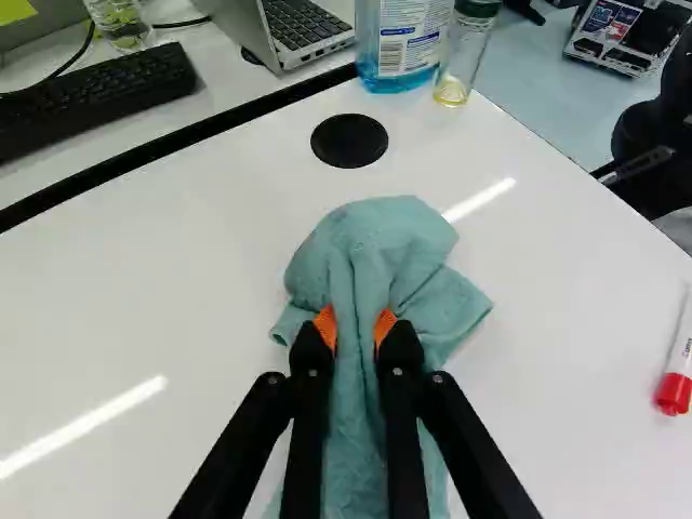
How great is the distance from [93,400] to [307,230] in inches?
8.37

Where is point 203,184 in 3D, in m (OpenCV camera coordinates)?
(-0.163, -0.091, 0.275)

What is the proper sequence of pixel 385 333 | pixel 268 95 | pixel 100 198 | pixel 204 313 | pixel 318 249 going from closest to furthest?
pixel 385 333, pixel 318 249, pixel 204 313, pixel 100 198, pixel 268 95

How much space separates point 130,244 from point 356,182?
0.753ft

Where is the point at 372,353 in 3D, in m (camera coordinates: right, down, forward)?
(0.008, 0.040, 0.125)

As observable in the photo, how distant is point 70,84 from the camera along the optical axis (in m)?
0.305

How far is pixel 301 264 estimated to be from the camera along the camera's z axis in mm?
164

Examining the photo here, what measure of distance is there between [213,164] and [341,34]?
0.265 m

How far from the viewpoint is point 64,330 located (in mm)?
209

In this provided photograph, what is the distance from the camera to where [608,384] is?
19.2cm

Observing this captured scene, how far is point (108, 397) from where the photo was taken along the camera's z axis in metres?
0.189

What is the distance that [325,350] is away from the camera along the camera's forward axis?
0.120 metres

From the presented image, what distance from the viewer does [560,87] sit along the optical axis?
1.612m

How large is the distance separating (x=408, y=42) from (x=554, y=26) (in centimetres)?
280.4

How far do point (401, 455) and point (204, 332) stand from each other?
0.184 m

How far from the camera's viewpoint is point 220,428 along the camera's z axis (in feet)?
0.595

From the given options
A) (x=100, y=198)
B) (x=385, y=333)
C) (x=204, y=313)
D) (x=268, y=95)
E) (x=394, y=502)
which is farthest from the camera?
(x=268, y=95)

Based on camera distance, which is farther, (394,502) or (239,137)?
(239,137)

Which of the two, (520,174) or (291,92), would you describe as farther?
(291,92)

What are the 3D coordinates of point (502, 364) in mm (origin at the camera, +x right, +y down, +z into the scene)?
(113, 74, 198)

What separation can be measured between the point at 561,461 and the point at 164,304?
325 mm

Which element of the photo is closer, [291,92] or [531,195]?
[531,195]

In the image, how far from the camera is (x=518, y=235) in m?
0.247
